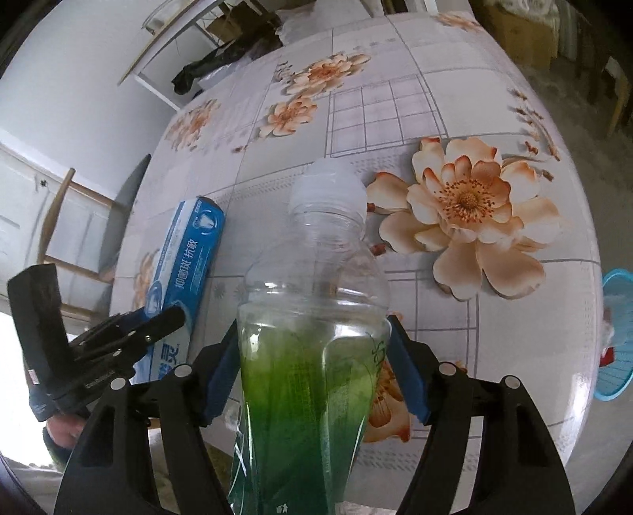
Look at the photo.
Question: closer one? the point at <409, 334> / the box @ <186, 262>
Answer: I'd say the point at <409, 334>.

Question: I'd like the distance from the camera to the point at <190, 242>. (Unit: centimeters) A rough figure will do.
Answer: 19 cm or so.

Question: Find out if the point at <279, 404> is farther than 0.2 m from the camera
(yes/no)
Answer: No

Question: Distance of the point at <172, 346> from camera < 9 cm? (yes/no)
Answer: No

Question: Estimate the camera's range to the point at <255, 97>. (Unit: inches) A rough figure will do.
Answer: It's roughly 12 in from the lens.

